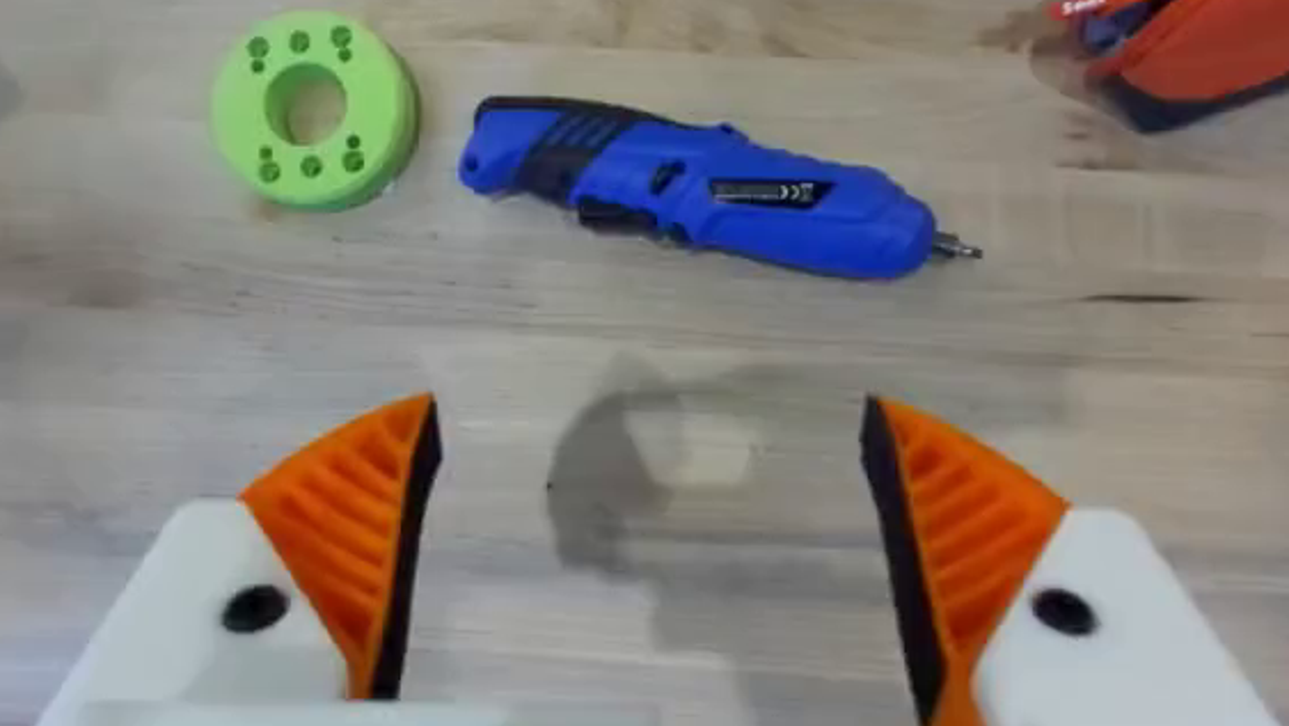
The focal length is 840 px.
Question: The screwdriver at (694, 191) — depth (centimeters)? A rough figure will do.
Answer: ~34cm

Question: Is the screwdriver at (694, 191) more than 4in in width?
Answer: No

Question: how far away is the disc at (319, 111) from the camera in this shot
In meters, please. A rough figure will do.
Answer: ~0.39m

